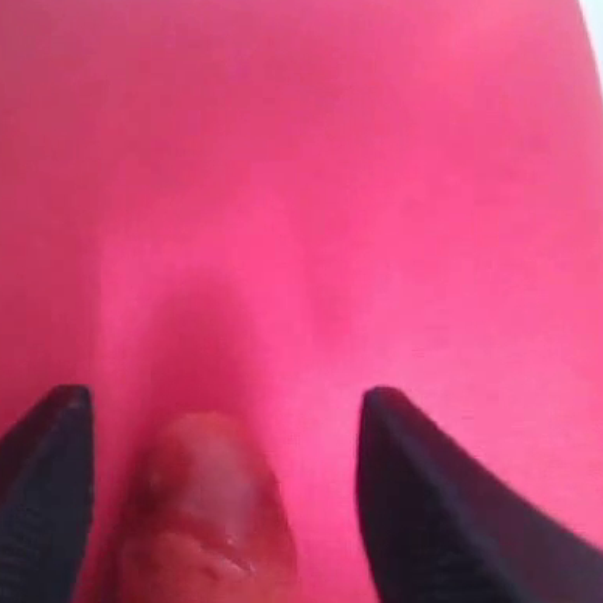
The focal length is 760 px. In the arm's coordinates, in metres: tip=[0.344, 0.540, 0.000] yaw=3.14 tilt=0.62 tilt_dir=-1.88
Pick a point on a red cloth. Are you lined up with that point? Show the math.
Red cloth: at (261, 177)
Going straight down, the gripper lands at: (231, 444)
Error right in the image ≈ 0.009 m
Error up in the image ≈ 0.049 m
Image right, in the arm's axes = (cos(yaw), sin(yaw)) = (cos(3.14), sin(3.14)) = (-1.000, 0.002)
Image up, in the arm's axes = (-sin(yaw), cos(yaw)) = (-0.002, -1.000)
Move = error right · image right + error up · image up = 0.009 · (-1.000, 0.002) + 0.049 · (-0.002, -1.000) = (-0.009, -0.049) m
New position = tip + move = (0.344, 0.540) + (-0.009, -0.049) = (0.335, 0.491) m
Length of the move = √((-0.009)² + (-0.049)²) = 0.050 m
Lined up (within 0.02 m)? 0.050 ≥ 0.02, so no
